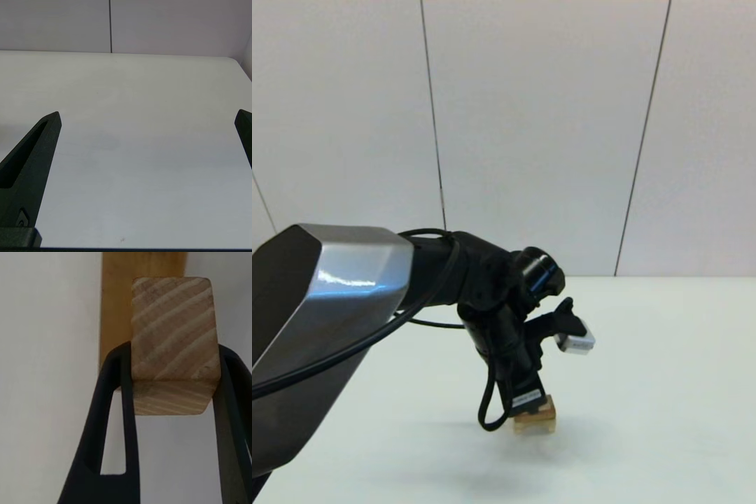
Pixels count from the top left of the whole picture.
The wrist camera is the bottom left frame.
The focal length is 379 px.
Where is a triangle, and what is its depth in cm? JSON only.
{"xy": [175, 328], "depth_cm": 10.9}
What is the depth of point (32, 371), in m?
0.19
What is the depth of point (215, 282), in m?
0.18
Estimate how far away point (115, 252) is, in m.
0.12
